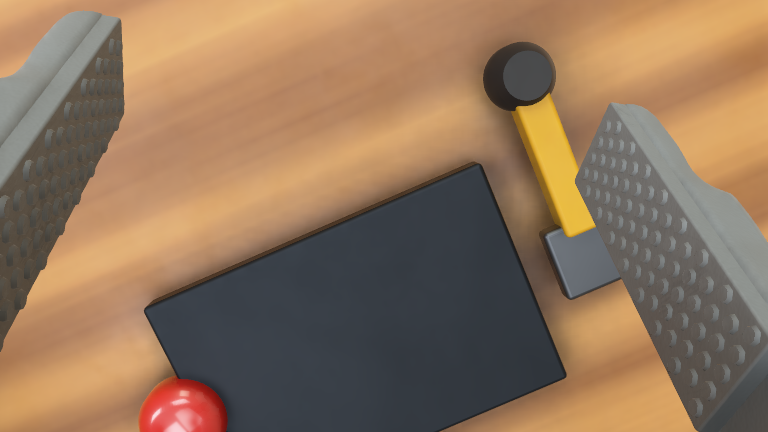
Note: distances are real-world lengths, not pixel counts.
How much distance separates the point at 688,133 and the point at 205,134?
201 millimetres

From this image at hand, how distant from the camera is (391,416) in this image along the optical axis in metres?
0.280

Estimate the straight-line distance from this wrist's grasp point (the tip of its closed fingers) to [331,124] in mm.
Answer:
130

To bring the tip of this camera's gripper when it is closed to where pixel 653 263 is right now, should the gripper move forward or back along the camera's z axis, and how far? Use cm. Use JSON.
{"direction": "back", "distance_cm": 2.4}

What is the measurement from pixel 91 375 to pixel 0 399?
4.0 centimetres

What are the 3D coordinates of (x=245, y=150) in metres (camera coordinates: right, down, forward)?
(-0.057, -0.027, 0.272)

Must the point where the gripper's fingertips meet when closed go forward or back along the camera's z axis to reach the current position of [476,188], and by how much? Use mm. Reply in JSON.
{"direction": "forward", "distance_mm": 122}

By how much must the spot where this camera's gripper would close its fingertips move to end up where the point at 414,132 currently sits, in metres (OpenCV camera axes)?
(0.015, -0.011, 0.130)

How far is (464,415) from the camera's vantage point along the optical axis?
0.281m

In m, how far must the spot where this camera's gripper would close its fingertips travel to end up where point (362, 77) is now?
0.130

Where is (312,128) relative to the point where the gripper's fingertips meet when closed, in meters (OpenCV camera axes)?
(-0.026, -0.012, 0.128)

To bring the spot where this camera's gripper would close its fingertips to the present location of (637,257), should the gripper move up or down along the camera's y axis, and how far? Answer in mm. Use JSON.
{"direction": "down", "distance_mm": 32}

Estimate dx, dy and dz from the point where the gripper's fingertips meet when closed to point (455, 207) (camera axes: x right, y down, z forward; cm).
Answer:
(3.2, 2.0, 12.3)

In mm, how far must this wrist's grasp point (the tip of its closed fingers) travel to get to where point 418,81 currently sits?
131

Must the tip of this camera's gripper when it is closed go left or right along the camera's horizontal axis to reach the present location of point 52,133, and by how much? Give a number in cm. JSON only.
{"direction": "left", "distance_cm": 4.6}

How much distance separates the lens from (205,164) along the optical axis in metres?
0.272

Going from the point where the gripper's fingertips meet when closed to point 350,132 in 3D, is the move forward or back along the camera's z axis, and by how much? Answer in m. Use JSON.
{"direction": "forward", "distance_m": 0.128}

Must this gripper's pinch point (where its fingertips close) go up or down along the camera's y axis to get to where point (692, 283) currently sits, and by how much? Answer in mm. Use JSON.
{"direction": "down", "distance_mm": 35}

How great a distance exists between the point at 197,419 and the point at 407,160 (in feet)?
0.442

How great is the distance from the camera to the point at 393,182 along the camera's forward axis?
10.89 inches
